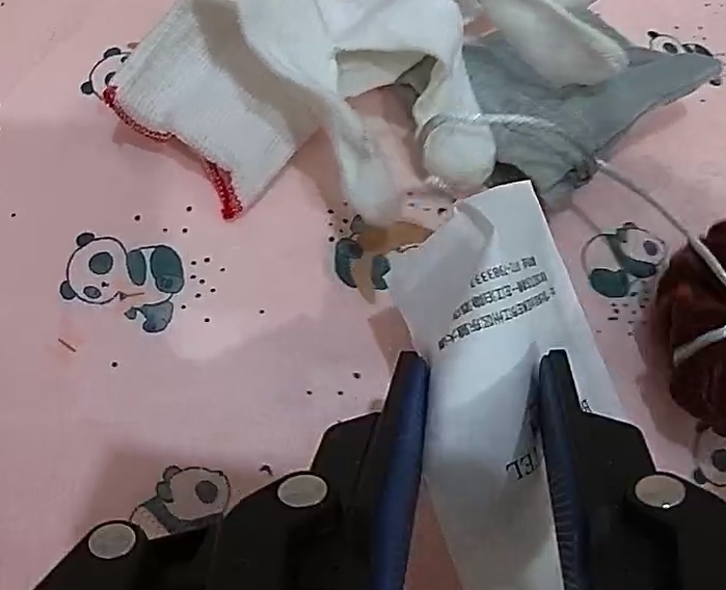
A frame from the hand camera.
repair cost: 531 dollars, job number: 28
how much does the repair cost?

531 dollars

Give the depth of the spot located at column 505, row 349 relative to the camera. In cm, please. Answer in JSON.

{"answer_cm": 12.6}

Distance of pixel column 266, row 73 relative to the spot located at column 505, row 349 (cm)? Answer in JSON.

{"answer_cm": 9.5}

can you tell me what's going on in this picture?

a gripper is positioned around a white paper packet on a pink panda-print cloth, with a white knit item, some grey fabric and a dark brown fuzzy bundle nearby.

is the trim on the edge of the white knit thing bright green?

no, it's red

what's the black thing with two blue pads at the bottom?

it's a gripper with two jaws.

